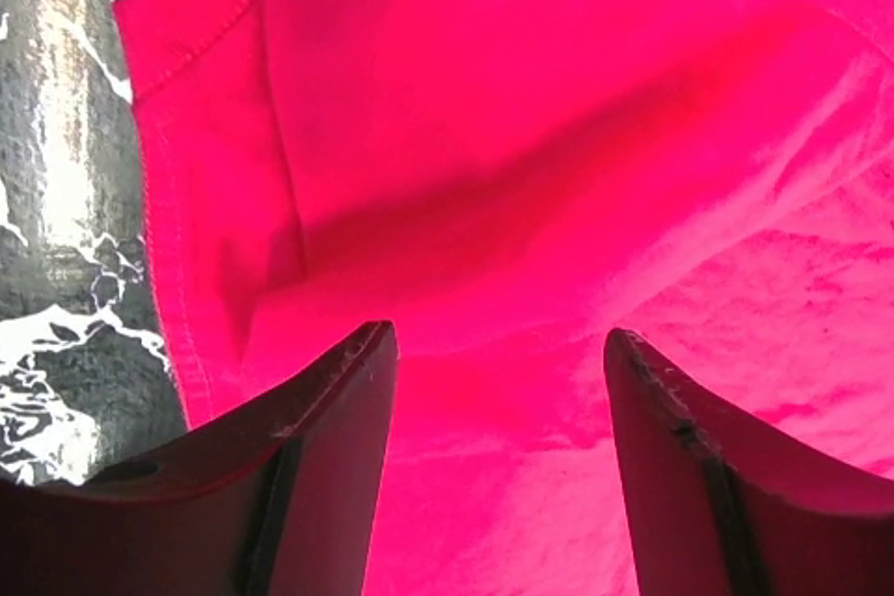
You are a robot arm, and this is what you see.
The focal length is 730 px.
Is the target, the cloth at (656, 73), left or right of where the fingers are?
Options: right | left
right
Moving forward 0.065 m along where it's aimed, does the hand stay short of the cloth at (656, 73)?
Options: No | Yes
Yes
